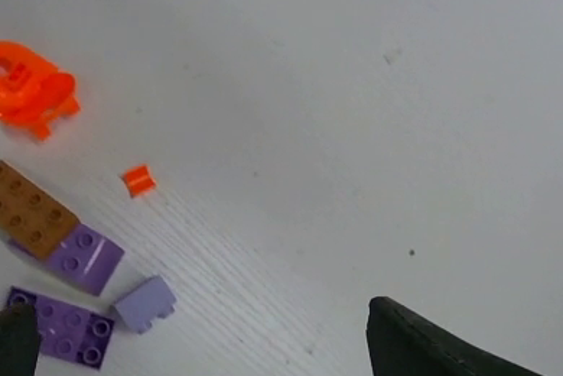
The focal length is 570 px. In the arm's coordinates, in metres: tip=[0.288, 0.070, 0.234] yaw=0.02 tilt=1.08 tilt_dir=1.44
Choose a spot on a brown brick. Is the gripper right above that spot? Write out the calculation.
Brown brick: pixel (15, 206)
Spot straight below the gripper: (123, 333)
Error right in the image ≈ -0.066 m
Error up in the image ≈ 0.071 m
Image right, in the arm's axes = (cos(yaw), sin(yaw)) = (cos(0.02), sin(0.02)) = (1.000, 0.020)
Image up, in the arm's axes = (-sin(yaw), cos(yaw)) = (-0.020, 1.000)
Move = error right * image right + error up * image up = -0.066 * (1.000, 0.020) + 0.071 * (-0.020, 1.000) = (-0.067, 0.070) m
Target = tip + move = (0.288, 0.070) + (-0.067, 0.070) = (0.221, 0.140) m
Distance to move = sqrt((-0.067)^2 + 0.070^2) = 0.097 m
Lined up (within 0.02 m)? 0.097 >= 0.02, so no
